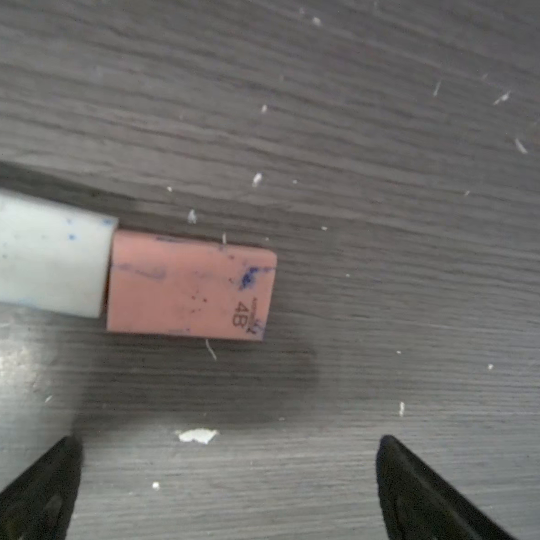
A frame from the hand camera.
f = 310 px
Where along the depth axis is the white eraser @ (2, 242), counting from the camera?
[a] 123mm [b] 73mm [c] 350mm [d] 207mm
[b] 73mm
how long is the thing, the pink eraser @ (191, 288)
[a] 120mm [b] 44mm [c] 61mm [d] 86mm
[b] 44mm
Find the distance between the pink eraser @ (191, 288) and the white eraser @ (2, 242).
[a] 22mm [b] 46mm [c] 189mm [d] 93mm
[b] 46mm
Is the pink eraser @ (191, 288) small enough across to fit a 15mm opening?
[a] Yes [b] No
[b] No
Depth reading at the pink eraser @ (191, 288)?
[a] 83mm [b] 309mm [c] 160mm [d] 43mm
[a] 83mm
